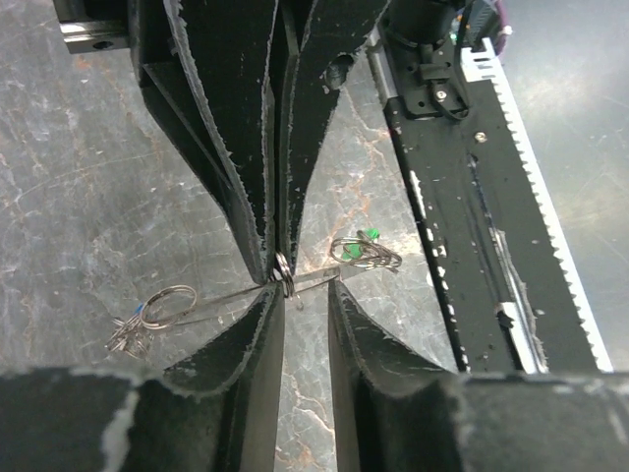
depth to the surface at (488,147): 40.5 centimeters
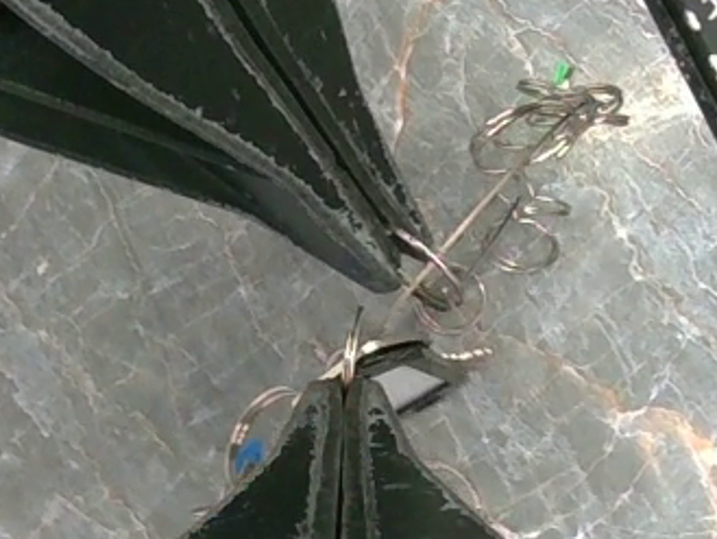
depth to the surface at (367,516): 9.1 centimeters
